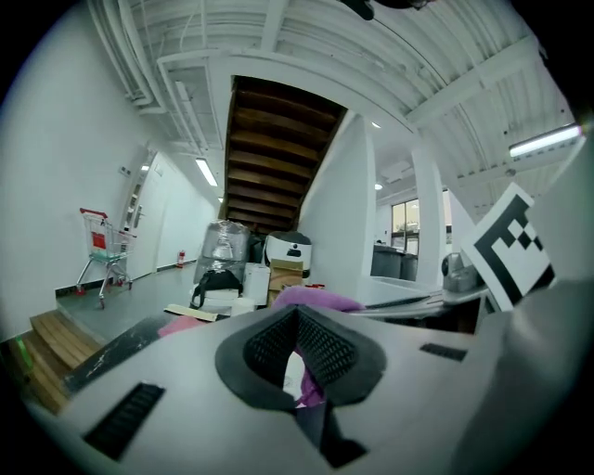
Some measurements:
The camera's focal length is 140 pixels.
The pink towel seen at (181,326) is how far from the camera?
33 cm
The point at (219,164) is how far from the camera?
268 cm
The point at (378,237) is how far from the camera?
660 cm
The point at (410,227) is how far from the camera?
574 cm
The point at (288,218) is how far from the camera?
260 cm
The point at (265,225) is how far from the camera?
264 cm
